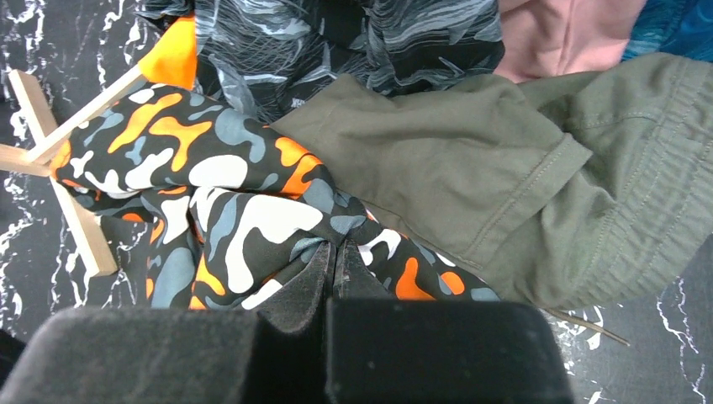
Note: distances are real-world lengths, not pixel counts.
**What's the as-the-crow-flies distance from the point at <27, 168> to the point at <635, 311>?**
approx. 57.1 cm

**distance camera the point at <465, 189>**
approx. 22.8 cm

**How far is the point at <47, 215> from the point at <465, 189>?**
approx. 47.1 cm

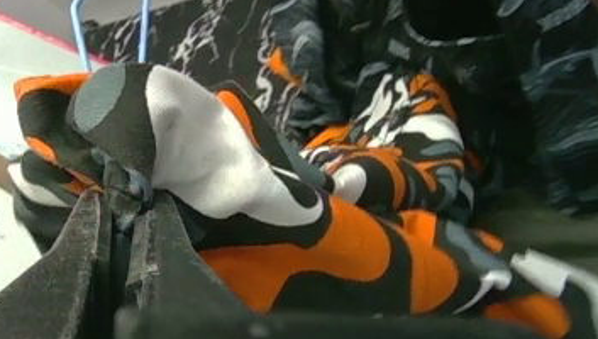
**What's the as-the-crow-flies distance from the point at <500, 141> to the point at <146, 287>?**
approx. 47.8 cm

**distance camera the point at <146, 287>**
approx. 9.1 cm

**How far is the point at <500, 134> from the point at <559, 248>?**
approx. 11.3 cm

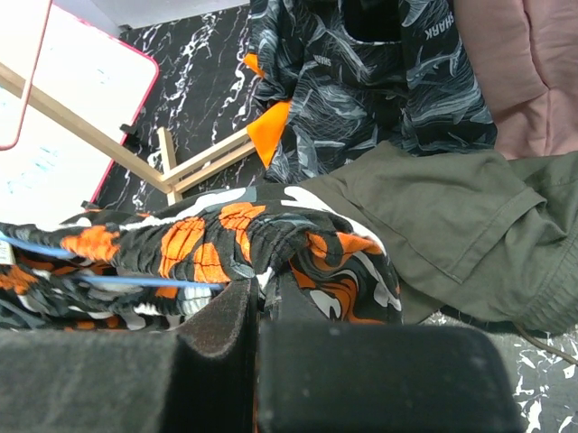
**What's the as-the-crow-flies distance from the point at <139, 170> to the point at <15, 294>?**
approx. 36.7 cm

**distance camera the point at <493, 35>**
approx. 29.2 cm

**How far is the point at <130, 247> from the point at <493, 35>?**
approx. 29.3 cm

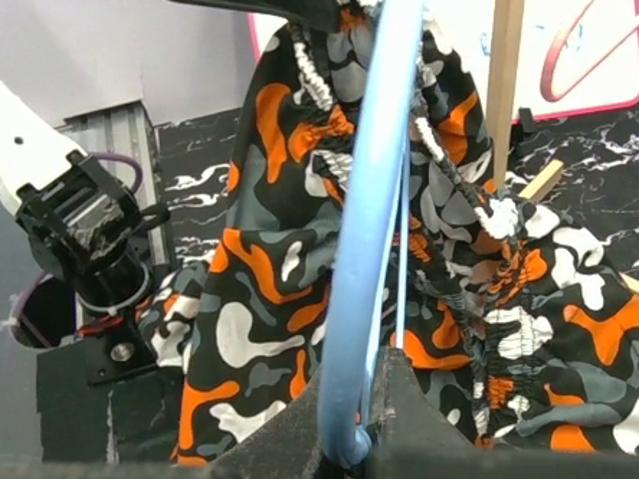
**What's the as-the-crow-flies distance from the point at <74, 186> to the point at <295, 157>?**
approx. 29.5 cm

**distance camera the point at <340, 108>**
approx. 28.3 cm

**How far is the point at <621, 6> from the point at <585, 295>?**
approx. 49.3 cm

